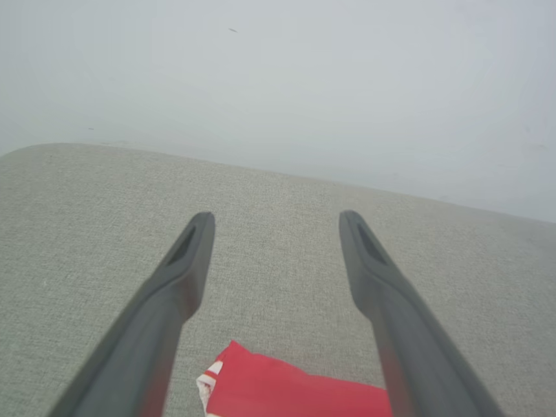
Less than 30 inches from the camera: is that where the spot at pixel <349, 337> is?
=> Yes.
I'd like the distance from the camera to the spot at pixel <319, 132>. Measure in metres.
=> 0.63 metres.
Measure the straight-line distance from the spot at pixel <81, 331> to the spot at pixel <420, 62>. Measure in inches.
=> 24 inches.
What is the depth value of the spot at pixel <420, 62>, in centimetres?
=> 55 centimetres.
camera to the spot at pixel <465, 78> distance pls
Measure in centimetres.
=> 56 centimetres.
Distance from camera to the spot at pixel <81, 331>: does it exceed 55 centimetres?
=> No.
